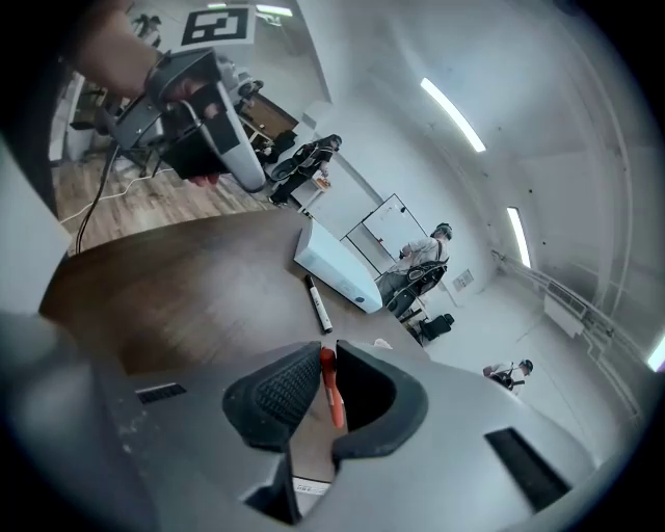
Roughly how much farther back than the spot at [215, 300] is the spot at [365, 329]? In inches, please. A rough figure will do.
10
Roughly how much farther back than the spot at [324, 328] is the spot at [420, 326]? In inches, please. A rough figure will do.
128
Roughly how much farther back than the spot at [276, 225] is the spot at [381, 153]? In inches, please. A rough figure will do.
86
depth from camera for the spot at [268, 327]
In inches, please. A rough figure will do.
9
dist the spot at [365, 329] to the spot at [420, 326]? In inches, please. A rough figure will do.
161
